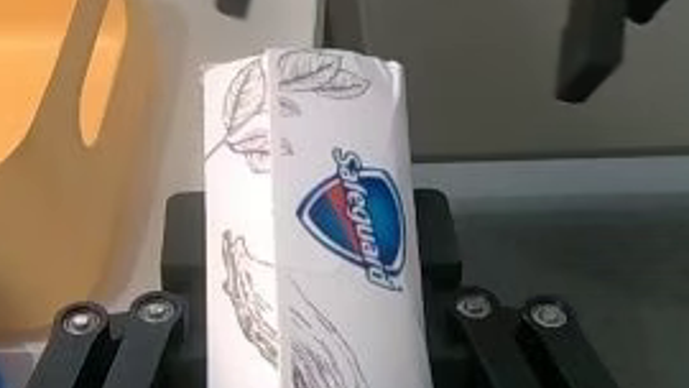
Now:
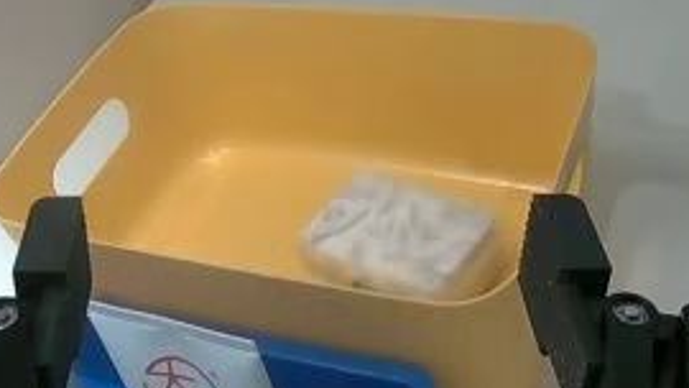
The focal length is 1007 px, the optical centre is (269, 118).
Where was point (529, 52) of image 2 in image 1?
out of view
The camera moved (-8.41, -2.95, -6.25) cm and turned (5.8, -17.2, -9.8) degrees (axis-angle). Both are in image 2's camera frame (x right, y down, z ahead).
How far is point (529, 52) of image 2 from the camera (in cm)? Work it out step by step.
Match in image 1: out of view, so can't triangulate
Depth ≈ 55.8 cm
